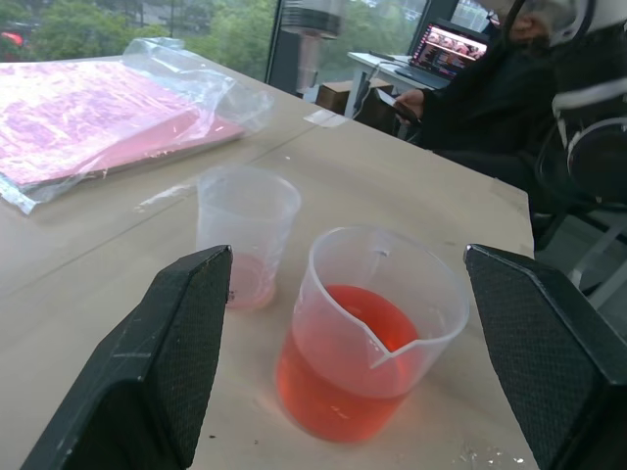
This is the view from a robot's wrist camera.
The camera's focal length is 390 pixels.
**If I'm looking through this camera, how far away is point (155, 176)? Tell me briefly.**
Point (155, 176) sits about 16.3 inches away.

**Tell me the distance from the camera to point (157, 75). Tell me briefly.**
22.6 inches, roughly.

**Quick one: point (432, 352) nearer the lens than point (139, 235)? Yes or no?**
yes

**Estimate how far from the lens point (272, 221) is. Tell me briefly.**
The depth is 10.5 inches.

**How far off is point (155, 176) from point (272, 221)? Tell me briefly.**
Around 8.4 inches, point to point.

**Please report the distance between the lens and point (589, 341). Tell me briefly.**
That's 2.4 inches.

**Say the depth of point (506, 275). Tell me briefly.**
Point (506, 275) sits about 3.2 inches away.

